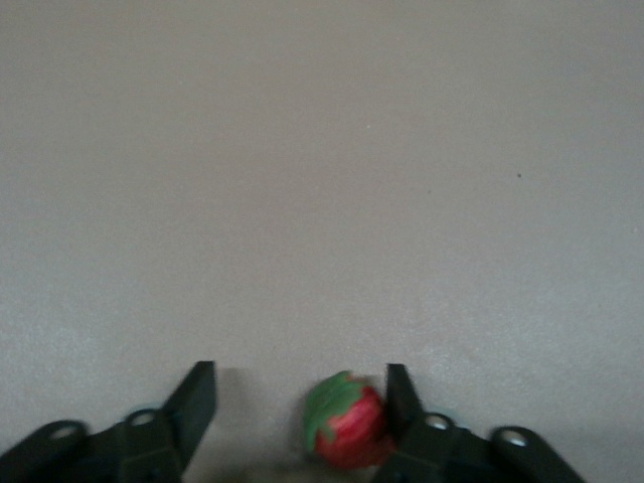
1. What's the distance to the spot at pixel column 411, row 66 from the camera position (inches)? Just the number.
9.2
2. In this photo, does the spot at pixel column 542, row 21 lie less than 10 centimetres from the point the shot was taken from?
No.
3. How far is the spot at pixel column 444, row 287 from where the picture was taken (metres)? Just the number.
0.181
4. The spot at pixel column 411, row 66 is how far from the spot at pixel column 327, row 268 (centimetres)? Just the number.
14.0
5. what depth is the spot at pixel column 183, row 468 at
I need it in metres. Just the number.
0.120
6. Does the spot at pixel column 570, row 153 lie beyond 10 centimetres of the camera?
Yes.
